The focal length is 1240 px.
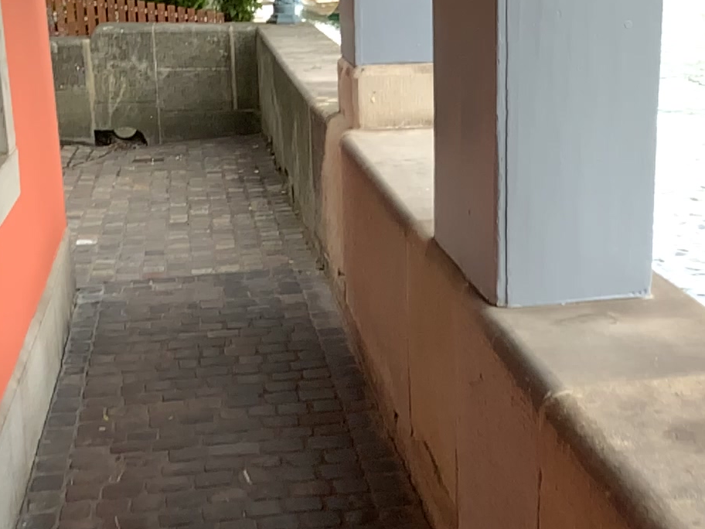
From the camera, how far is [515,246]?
2.25 m

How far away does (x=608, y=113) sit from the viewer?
7.36 feet

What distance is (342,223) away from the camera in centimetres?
423

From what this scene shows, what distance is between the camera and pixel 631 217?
2.32m

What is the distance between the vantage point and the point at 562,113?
2217 millimetres

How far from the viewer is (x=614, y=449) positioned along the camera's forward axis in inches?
67.3

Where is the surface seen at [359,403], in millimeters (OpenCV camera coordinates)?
(22, 426, 3797)

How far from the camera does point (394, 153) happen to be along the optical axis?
11.6ft

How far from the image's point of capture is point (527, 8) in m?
2.15

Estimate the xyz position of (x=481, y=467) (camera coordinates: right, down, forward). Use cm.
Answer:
(24, 38, 233)

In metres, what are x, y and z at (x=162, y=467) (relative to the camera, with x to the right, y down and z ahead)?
(-0.52, 0.55, 3.41)

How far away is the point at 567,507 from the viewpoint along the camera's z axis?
5.91ft
